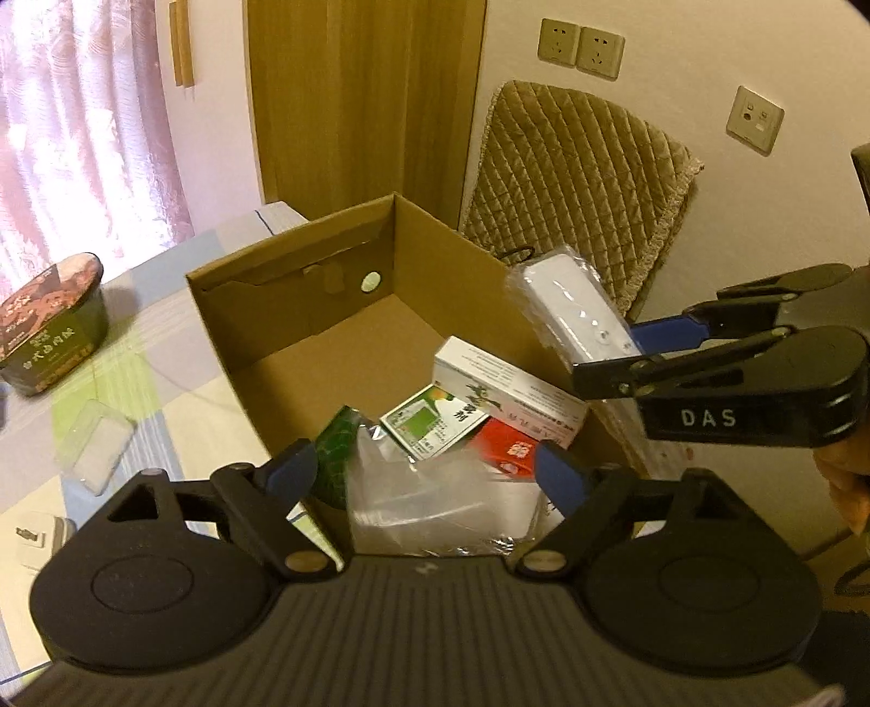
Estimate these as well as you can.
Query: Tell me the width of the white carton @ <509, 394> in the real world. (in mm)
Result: 43
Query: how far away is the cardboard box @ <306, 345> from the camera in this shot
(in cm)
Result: 40.3
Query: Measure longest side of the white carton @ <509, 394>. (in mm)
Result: 123
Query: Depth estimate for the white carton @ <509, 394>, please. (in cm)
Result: 29.7
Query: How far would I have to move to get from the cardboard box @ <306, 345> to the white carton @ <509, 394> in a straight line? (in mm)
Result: 216
